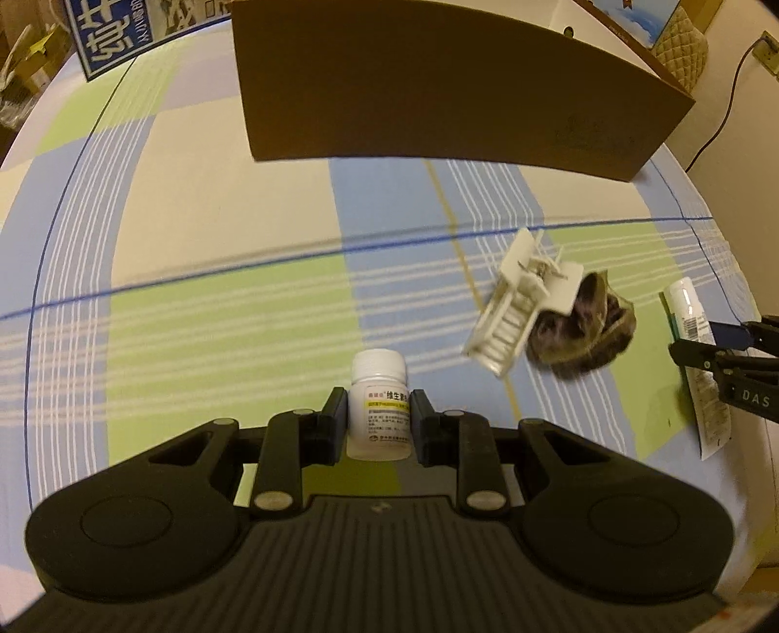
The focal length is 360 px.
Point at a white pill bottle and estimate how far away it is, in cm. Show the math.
Pixel: (380, 404)
Edge pixels: (378, 348), (378, 461)
Span in pixels = 461 - 348 = 113 px
Actual span ≈ 4.8 cm
Distance = focal length · actual span / span in pixels = 360 · 4.8 / 113 = 15.3 cm
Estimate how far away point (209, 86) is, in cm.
25.8
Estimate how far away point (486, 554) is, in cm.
4.6
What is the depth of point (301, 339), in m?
0.182
